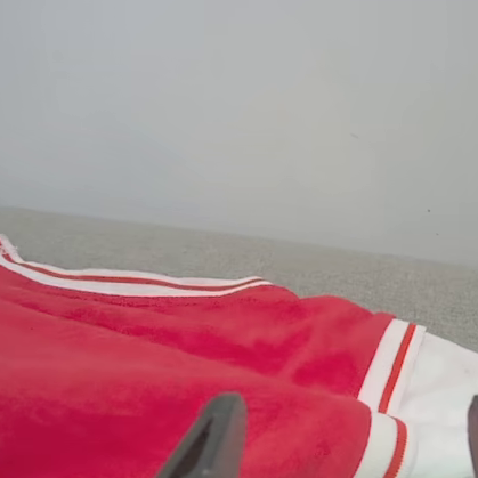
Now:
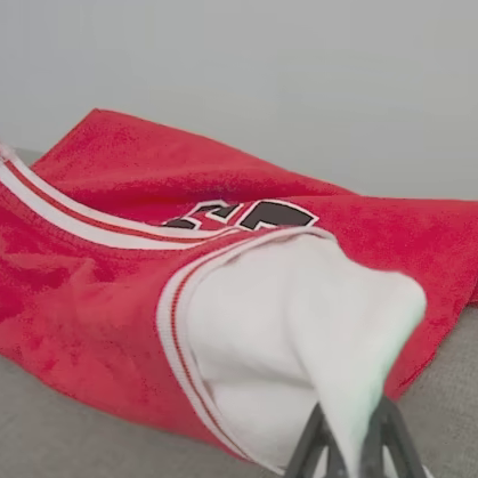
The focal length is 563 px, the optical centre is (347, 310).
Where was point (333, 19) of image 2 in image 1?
[124, 69]
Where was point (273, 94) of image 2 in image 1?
[65, 142]
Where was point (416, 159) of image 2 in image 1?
[214, 197]
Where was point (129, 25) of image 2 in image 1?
out of view
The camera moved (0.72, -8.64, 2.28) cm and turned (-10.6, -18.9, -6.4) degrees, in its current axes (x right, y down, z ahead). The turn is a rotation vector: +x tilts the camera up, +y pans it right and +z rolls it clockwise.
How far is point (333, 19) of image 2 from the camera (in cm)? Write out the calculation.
Same point in image 1: (124, 69)
Lens distortion: small
With the camera's turn undone = (124, 69) rotated by (10.6, 18.9, 6.4) degrees = (343, -60)
Parallax in y = -60 - 19 = -79 px
Pixels from centre = -60 - 310 = -370 px
Depth = (focal length * move down - pixels from centre * move ahead) / parallax = (563 * (-8.64) - (-370) * 2.28) / (-79) = (-4864.32 - (-843.6)) / (-79) = -4020.72 / (-79) = 50.9 cm
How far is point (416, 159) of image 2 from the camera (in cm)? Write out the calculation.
Same point in image 1: (214, 197)
Lens distortion: small
With the camera's turn undone = (214, 197) rotated by (10.6, 18.9, 6.4) degrees = (420, 81)
Parallax in y = 81 - 159 = -78 px
Pixels from centre = 81 - 310 = -229 px
Depth = (focal length * move down - pixels from centre * move ahead) / parallax = (563 * (-8.64) - (-229) * 2.28) / (-78) = (-4864.32 - (-522.12)) / (-78) = -4342.2 / (-78) = 55.7 cm
